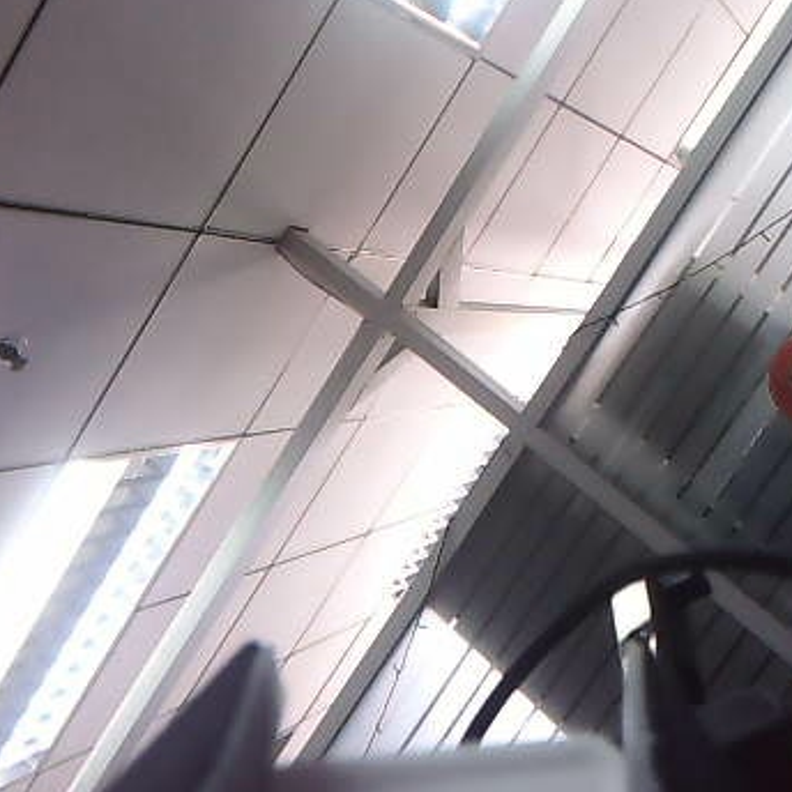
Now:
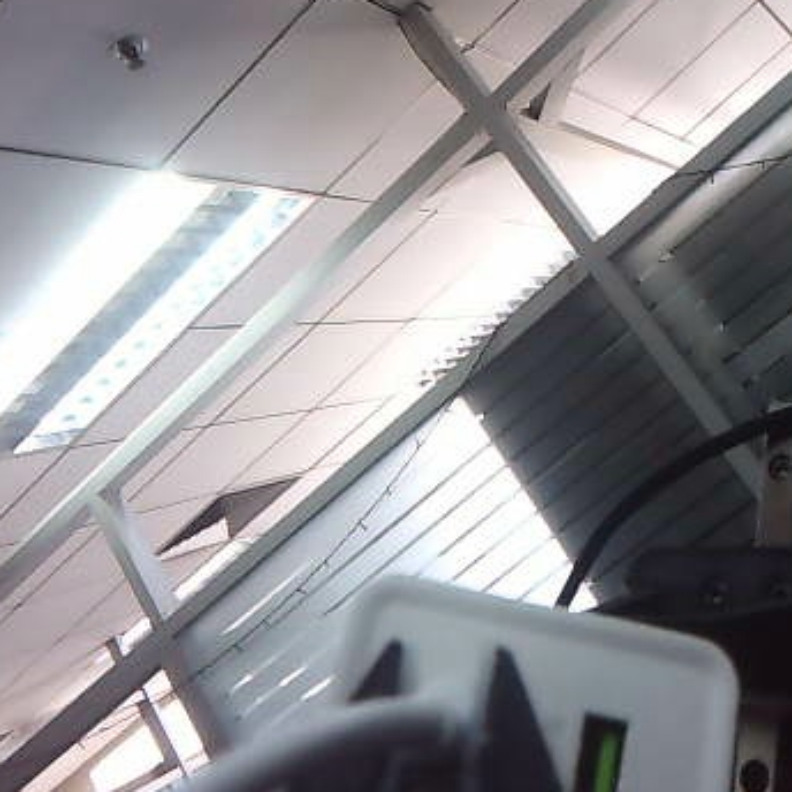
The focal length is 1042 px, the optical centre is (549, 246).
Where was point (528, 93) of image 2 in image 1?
[420, 284]
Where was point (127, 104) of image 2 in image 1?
[18, 405]
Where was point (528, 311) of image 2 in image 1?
[475, 498]
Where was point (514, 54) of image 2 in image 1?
[400, 248]
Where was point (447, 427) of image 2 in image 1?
[423, 643]
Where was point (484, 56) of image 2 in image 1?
[371, 258]
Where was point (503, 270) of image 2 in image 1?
[447, 457]
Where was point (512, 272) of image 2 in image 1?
[457, 456]
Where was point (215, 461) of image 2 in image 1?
hidden
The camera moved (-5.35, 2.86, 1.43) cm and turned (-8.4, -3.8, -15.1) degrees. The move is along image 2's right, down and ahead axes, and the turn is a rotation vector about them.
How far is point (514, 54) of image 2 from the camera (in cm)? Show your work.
Match in image 1: (400, 248)
Lens distortion: small
Corrected for the turn = (400, 248) rotated by (8.4, 3.8, 15.1) degrees = (493, 66)
Parallax in x = 493 - 514 = -21 px
Pixels from centre = 493 - 549 = -56 px
Depth = (focal length * move right - pixels from centre * move ahead) / parallax = (1042 * (-5.35) - (-56) * 1.43) / (-21) = (-5574.7 - (-80.08)) / (-21) = -5494.62 / (-21) = 261.6 cm
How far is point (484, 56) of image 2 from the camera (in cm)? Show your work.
Match in image 1: (371, 258)
Lens distortion: small
Corrected for the turn = (371, 258) rotated by (8.4, 3.8, 15.1) degrees = (462, 69)
Parallax in x = 462 - 484 = -22 px
Pixels from centre = 462 - 549 = -87 px
Depth = (focal length * move right - pixels from centre * move ahead) / parallax = (1042 * (-5.35) - (-87) * 1.43) / (-22) = (-5574.7 - (-124.41)) / (-22) = -5450.29 / (-22) = 247.7 cm
